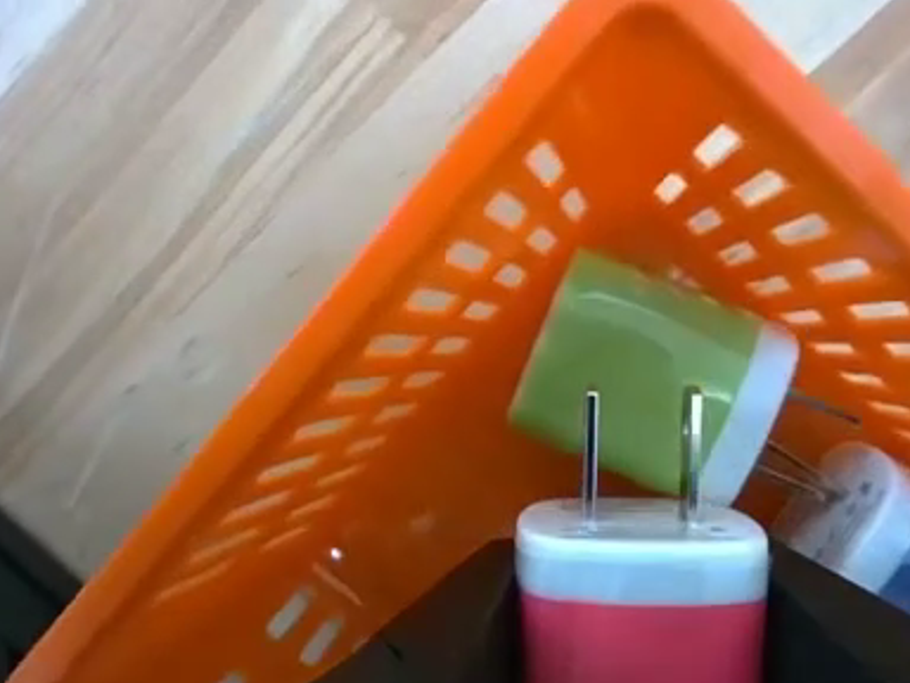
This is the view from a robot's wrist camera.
Width across the green plug, please. (in centimeters) Tell me briefly.
=> About 3 cm.
Which is nearest the camera out of the white cap and the green plug? Answer in a sentence.
=> The white cap is nearer.
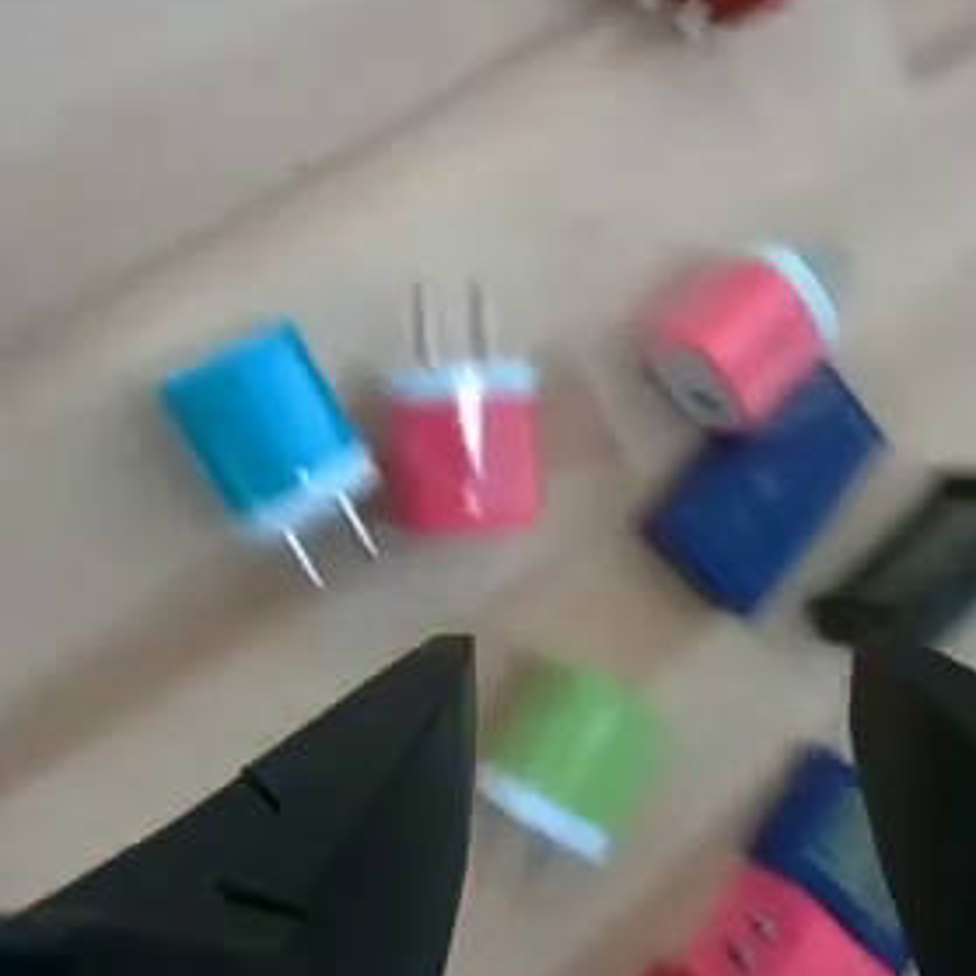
Which is nearest the camera out of the teal plug at (264, 428) and the green plug at (568, 750)? Answer in a sentence.
=> The teal plug is nearer.
